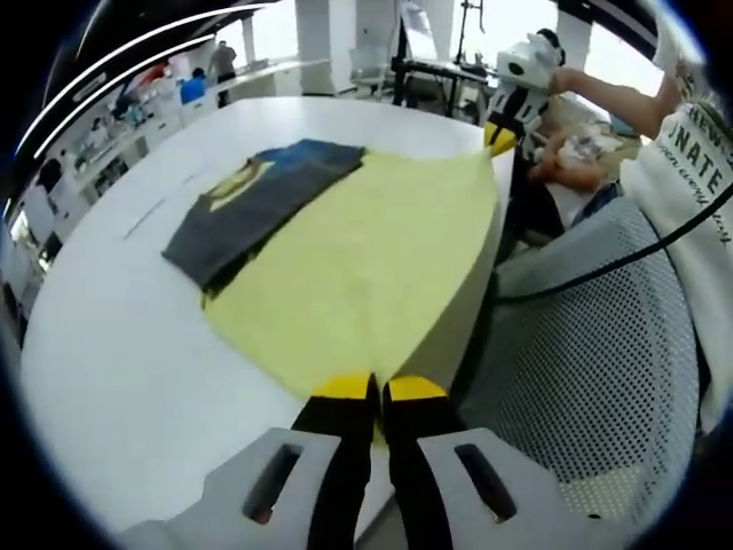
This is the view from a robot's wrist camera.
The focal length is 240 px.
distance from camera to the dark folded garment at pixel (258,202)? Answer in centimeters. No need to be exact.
30 cm
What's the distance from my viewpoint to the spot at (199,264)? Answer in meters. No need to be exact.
0.24 m
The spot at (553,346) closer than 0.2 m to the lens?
yes
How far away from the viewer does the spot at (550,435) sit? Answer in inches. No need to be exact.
3 in
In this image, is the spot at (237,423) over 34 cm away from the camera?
no
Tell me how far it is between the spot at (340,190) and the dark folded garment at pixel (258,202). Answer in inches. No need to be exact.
5 in
